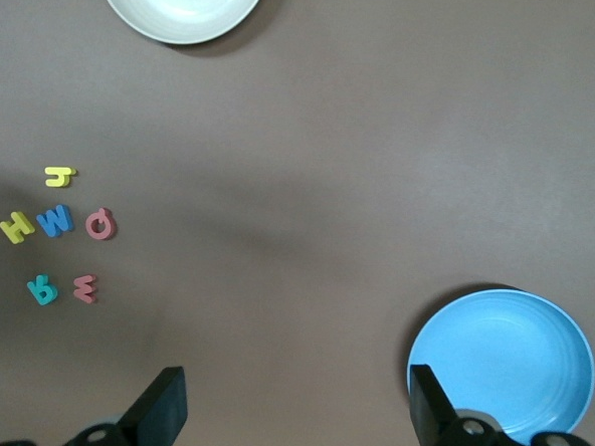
Does the cream plate at [168, 14] lie closer than 30 cm to the tips of the claw? Answer yes or no.
=> No
Estimate how far from the lens the blue plate at [508, 356] is. (Unit: centimeters)
=> 43.8
how much left or right till im lined up with the blue plate at [508, 356]
(Unit: centimeters)
=> 22.2 to the right
